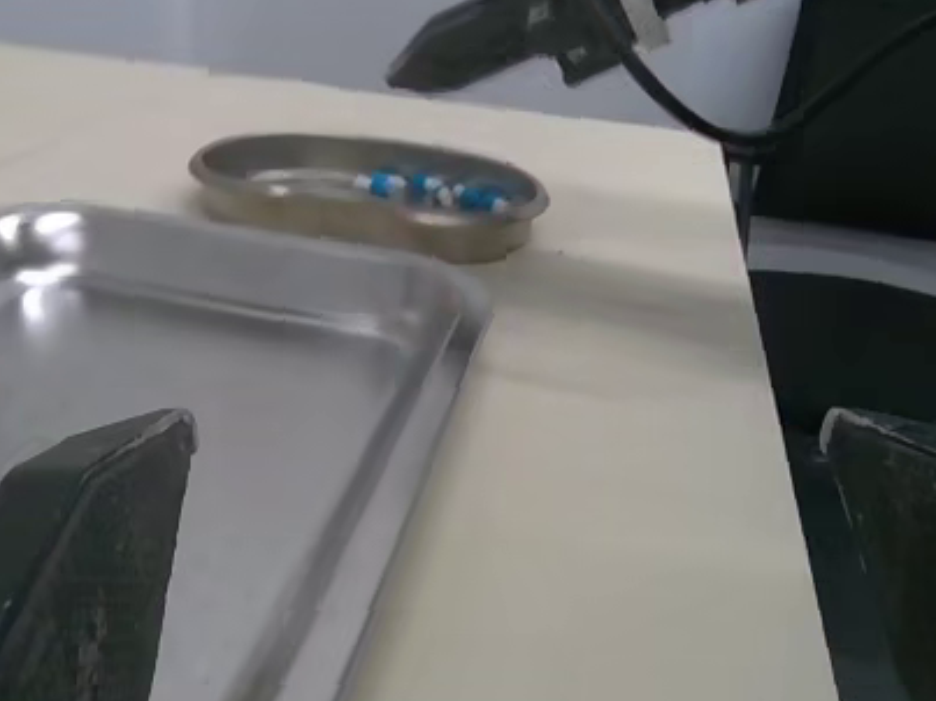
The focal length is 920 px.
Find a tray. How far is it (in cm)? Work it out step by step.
Location: (238, 189)
Opposite edges: (194, 158), (532, 221)
Size in the image = sqrt((532 - 194)**2 + (221 - 158)**2) = 344 px
Real size ~ 17.1 cm
Distance from the camera = focal length * real size / size in the image = 920 * 17.1 / 344 = 45.7 cm
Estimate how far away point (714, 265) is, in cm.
44.5
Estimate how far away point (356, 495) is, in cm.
25.1
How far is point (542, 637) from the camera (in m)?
0.22
